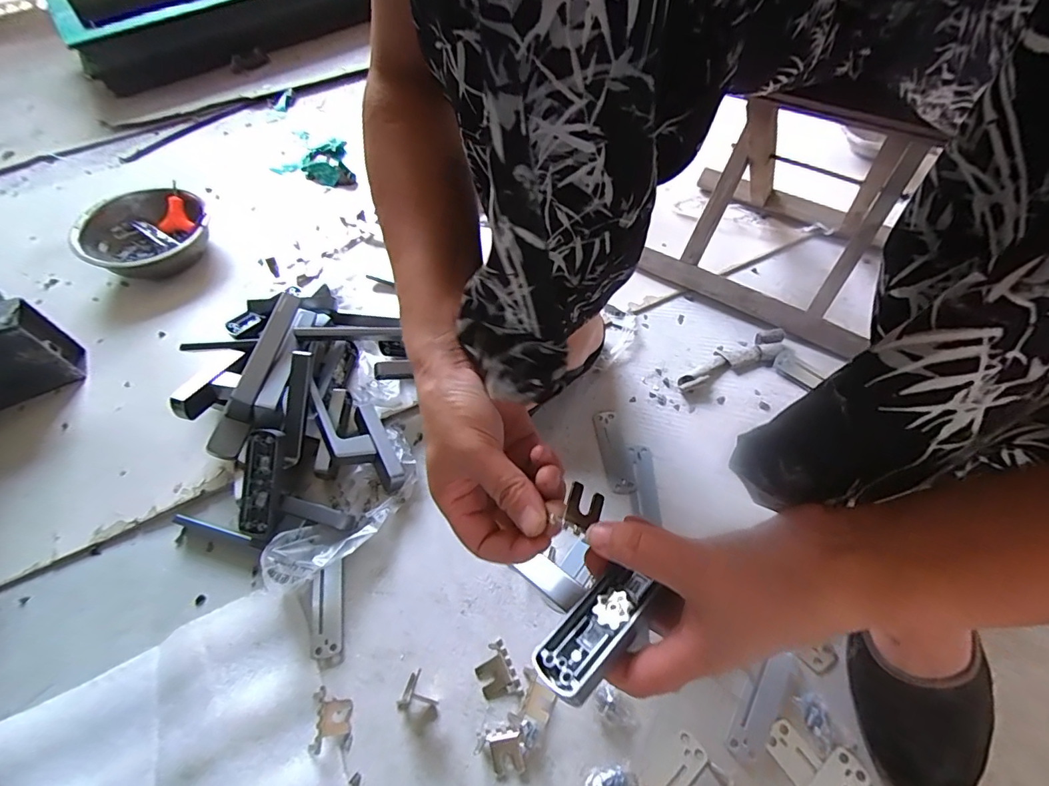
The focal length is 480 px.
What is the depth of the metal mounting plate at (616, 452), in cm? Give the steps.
Opposite edges: (603, 411), (624, 494)
Actual span ≈ 9.3 cm
Apparent span = sqrt((624 - 603)^2 + (494 - 411)^2) = 86 px
Distance from the camera = focal length * actual span / apparent span = 480 * 9.3 / 86 = 51.9 cm
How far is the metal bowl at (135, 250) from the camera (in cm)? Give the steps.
Opposite edges: (70, 247), (207, 226)
Actual span ≈ 21.3 cm
Apparent span = sqrt((207 - 70)^2 + (247 - 226)^2) = 139 px
Distance from the camera = focal length * actual span / apparent span = 480 * 21.3 / 139 = 73.6 cm
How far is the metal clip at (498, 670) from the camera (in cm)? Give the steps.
Opposite edges: (497, 639), (519, 695)
Actual span ≈ 5.1 cm
Apparent span = sqrt((519 - 497)^2 + (695 - 639)^2) = 60 px
Distance from the camera = focal length * actual span / apparent span = 480 * 5.1 / 60 = 40.8 cm
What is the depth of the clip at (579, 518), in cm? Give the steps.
Opposite edges: (581, 483), (567, 529)
Actual span ≈ 2.7 cm
Apparent span = sqrt((581 - 567)^2 + (529 - 483)^2) = 48 px
Distance from the camera = focal length * actual span / apparent span = 480 * 2.7 / 48 = 27.0 cm
